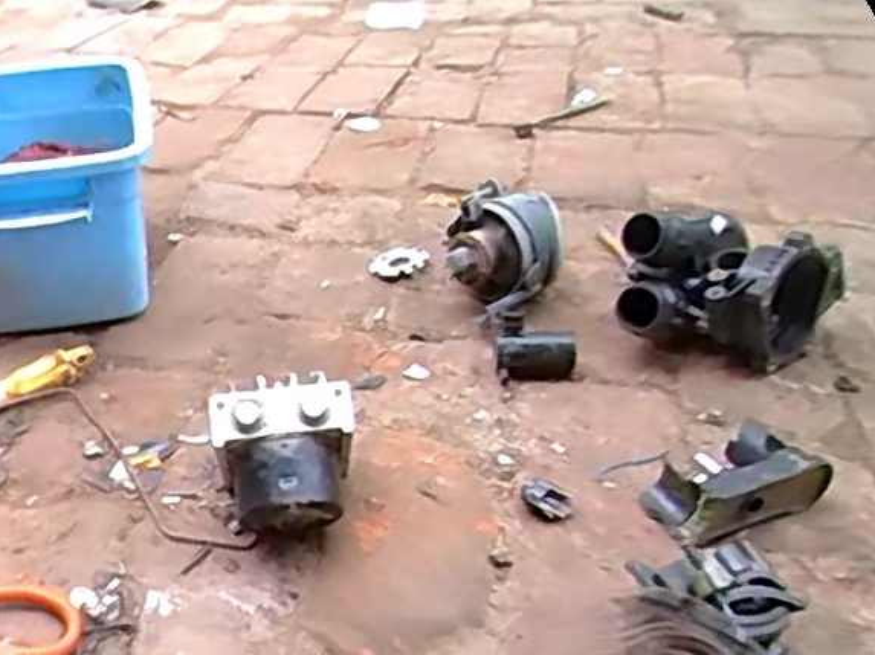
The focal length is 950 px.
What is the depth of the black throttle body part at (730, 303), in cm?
73.8
